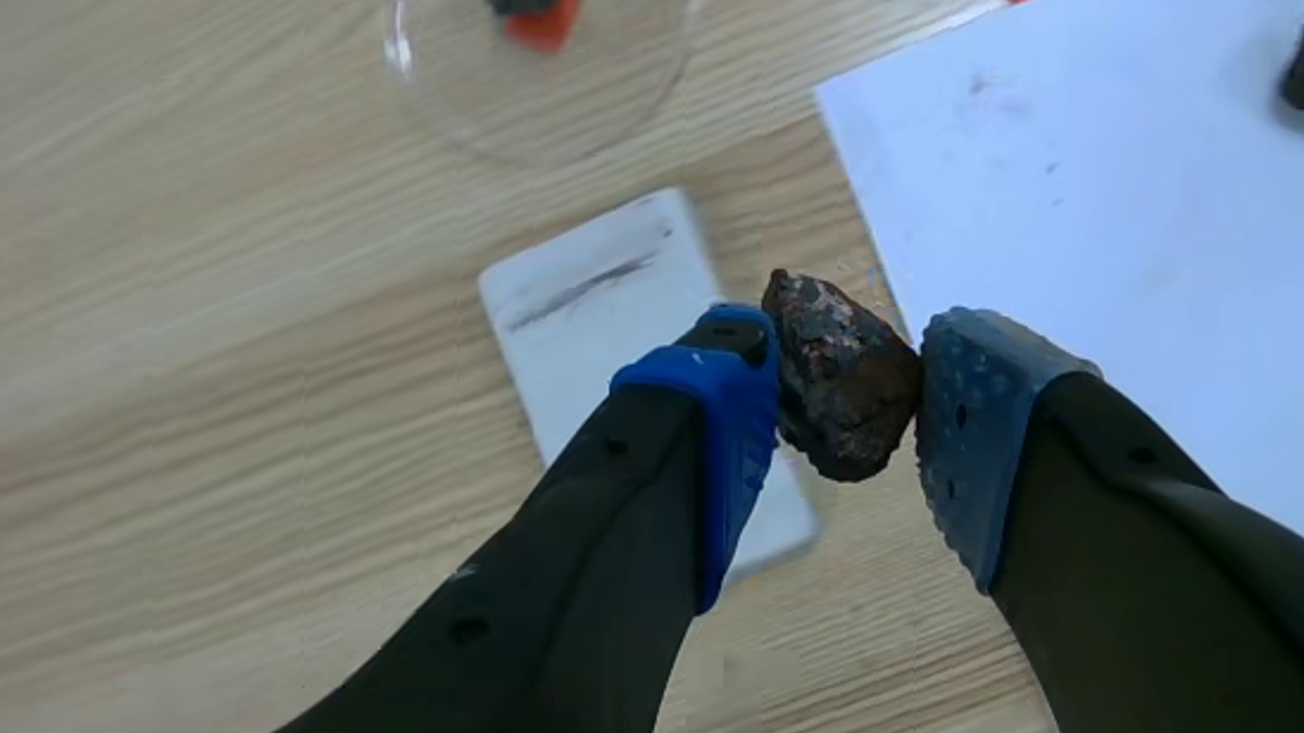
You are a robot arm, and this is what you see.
How far should the jaws open to grab the small rough brown mineral at (848, 370) (cm)? Leave out the unit. 2.0
Camera-to-small rough brown mineral at (848, 370) range (cm)? Leave out the unit. 13.1
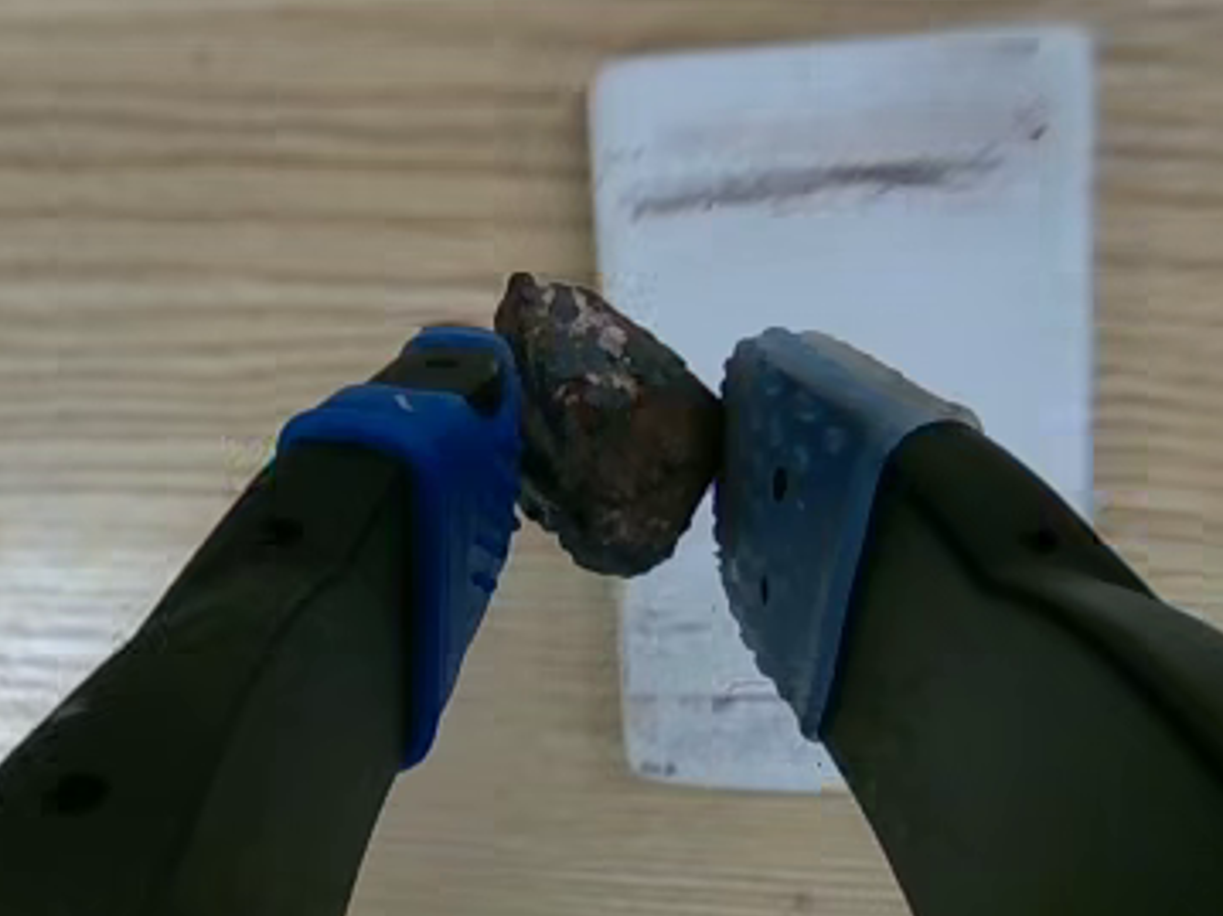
Camera-to-small rough brown mineral range (cm)? Leave out the unit. 13.1
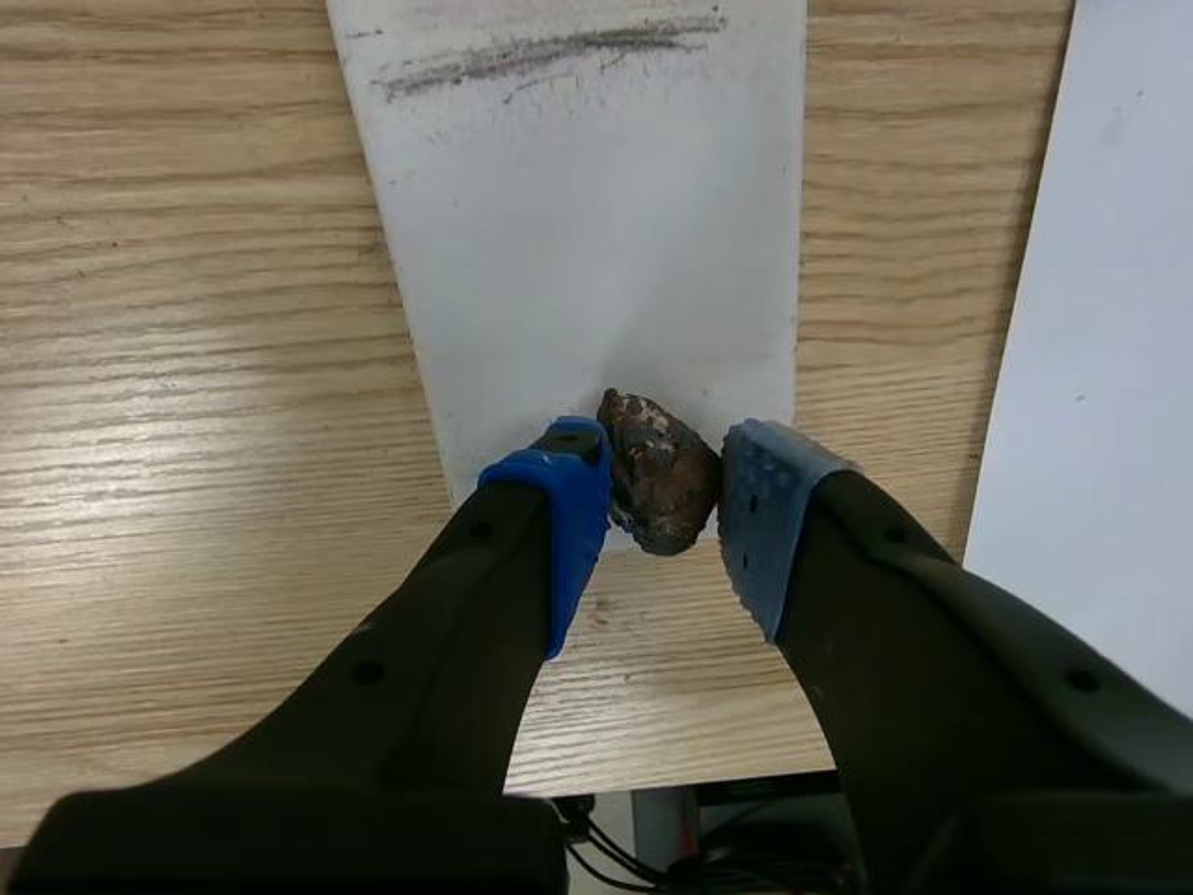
Camera-to-small rough brown mineral range (cm)? Leave out the unit. 13.1
